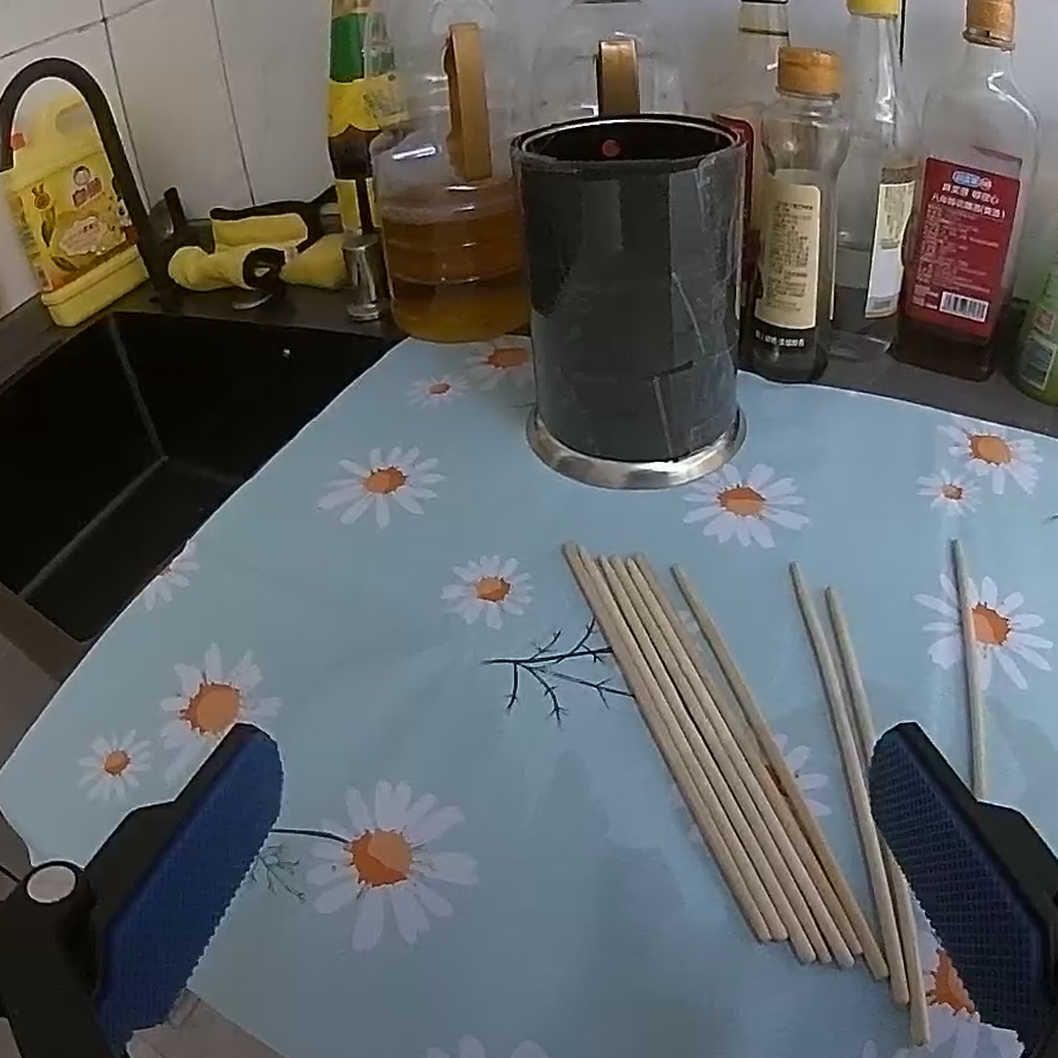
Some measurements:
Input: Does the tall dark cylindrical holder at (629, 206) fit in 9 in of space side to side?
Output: Yep
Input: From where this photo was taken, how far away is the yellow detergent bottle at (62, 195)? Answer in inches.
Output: That's 21.6 in.
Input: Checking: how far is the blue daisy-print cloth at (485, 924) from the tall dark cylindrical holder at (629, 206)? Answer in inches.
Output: Best guess: 10.6 in.
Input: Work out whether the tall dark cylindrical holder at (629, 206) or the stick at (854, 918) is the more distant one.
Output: That's the tall dark cylindrical holder.
